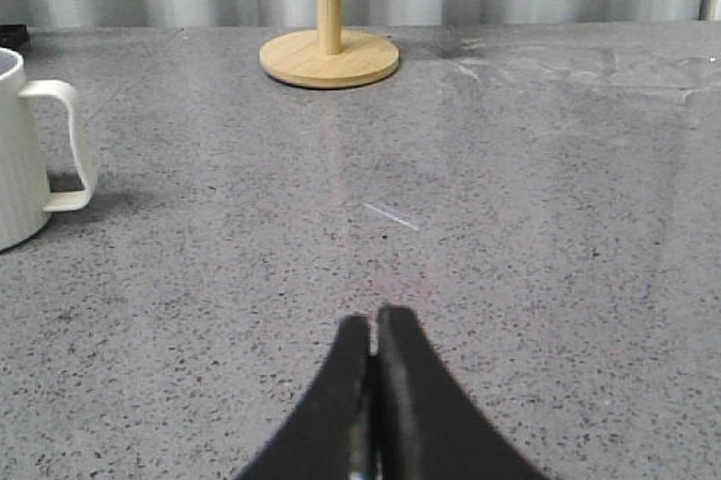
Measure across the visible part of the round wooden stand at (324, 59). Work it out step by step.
Real size ~ 12.3 cm
Edges: (260, 59), (397, 59)
Size in the image = 397 - 260 = 137 px
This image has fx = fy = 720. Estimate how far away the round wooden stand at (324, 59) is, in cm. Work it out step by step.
Depth = focal length * real size / size in the image = 720 * 12.3 / 137 = 64.6 cm
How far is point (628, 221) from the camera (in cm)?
41.7
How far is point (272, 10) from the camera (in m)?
0.793
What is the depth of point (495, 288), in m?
0.363
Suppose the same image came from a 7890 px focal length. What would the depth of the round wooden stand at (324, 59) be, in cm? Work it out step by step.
Depth = focal length * real size / size in the image = 7890 * 12.3 / 137 = 708.4 cm
